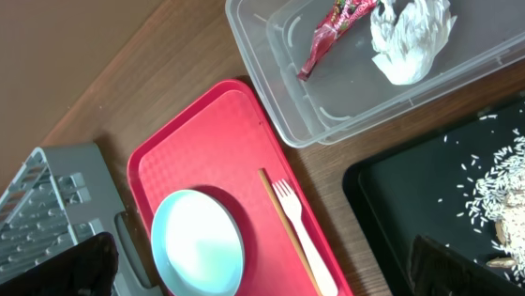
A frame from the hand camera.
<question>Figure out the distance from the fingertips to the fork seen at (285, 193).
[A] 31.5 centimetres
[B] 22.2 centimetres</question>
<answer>A</answer>
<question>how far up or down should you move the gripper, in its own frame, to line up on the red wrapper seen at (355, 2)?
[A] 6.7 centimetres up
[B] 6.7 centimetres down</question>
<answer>A</answer>
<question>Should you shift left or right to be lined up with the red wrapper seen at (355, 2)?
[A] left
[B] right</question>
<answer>B</answer>
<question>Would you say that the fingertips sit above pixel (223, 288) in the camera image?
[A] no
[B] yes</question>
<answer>B</answer>
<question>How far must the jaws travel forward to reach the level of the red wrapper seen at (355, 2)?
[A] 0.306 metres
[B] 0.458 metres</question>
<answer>A</answer>
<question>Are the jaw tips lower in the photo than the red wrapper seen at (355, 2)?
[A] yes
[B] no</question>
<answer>A</answer>
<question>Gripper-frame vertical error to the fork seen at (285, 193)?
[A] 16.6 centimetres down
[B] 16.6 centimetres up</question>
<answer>A</answer>
